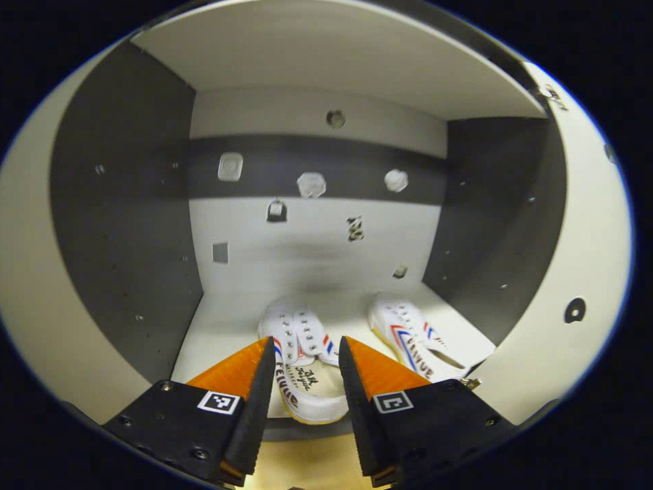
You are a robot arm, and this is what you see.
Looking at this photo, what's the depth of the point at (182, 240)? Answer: The depth is 0.256 m.
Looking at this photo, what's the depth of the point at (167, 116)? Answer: The depth is 0.156 m.
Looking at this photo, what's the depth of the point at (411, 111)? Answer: The depth is 0.299 m.
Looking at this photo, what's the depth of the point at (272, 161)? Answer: The depth is 0.283 m.
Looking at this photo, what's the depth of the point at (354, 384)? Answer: The depth is 0.086 m.
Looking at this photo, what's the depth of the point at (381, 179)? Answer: The depth is 0.342 m.
